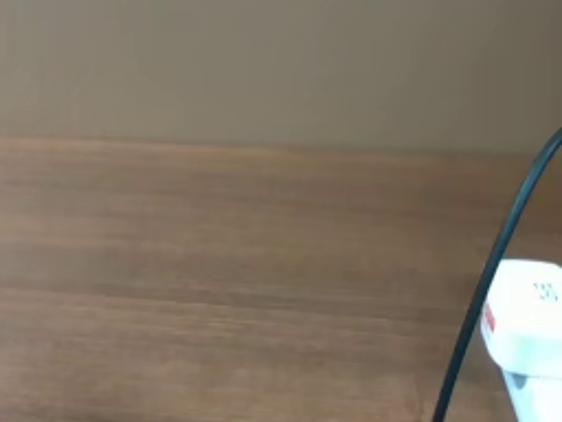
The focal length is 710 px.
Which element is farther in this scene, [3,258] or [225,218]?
[225,218]

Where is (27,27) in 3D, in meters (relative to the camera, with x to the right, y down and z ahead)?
(-0.219, -0.159, 0.596)

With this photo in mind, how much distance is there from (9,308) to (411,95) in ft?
1.24

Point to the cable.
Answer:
(453, 368)

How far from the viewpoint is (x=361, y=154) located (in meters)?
0.63

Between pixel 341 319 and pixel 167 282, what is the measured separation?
11.1cm

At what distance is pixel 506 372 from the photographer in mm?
374

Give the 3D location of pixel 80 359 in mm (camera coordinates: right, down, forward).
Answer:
(-109, 80, 384)

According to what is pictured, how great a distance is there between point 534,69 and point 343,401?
1.230ft

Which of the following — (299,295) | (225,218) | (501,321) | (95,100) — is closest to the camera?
(501,321)

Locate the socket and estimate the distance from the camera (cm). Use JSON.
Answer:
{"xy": [558, 337], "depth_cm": 33.8}

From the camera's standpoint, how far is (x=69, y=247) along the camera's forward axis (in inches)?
18.97

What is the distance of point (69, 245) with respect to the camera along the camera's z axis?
0.48m

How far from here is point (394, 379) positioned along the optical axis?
0.38m

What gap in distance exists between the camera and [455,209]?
554 millimetres

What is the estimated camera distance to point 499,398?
37.4 cm

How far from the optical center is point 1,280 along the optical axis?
44.4cm

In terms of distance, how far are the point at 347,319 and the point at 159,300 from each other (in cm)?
11.4

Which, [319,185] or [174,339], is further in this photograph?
[319,185]
